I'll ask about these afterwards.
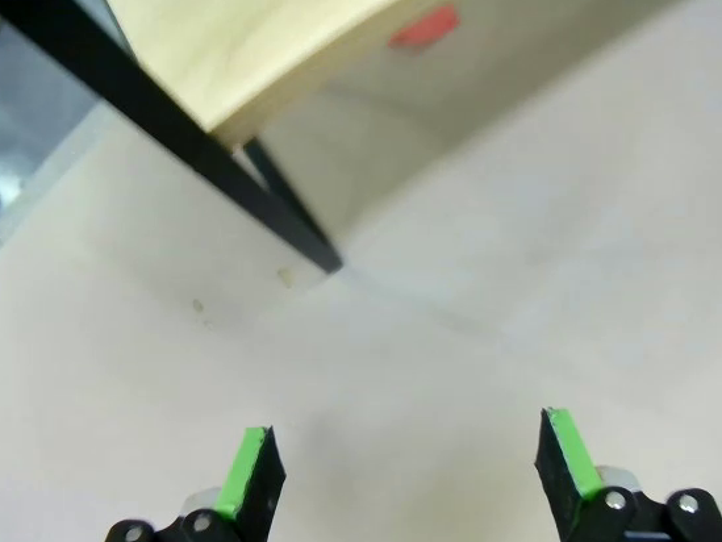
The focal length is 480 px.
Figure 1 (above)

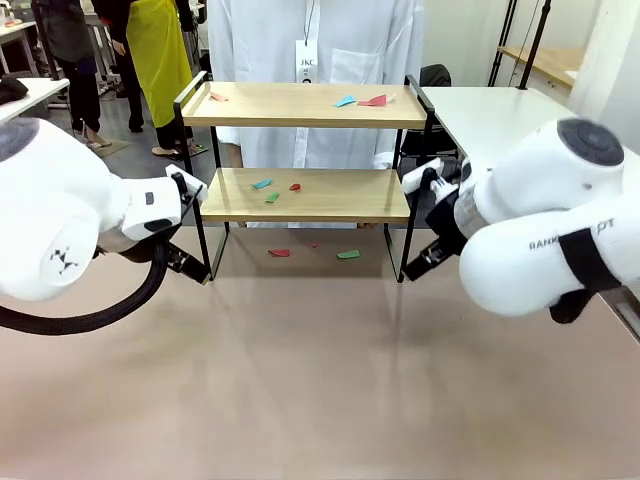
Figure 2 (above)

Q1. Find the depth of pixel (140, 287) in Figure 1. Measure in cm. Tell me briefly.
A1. 29.5 cm.

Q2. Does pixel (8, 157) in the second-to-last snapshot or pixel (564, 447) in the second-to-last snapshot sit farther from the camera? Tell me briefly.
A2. Pixel (8, 157) in the second-to-last snapshot is more distant.

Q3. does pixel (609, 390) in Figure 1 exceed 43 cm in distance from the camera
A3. no

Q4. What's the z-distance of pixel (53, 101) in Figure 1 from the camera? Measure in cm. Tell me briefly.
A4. 157.0 cm.

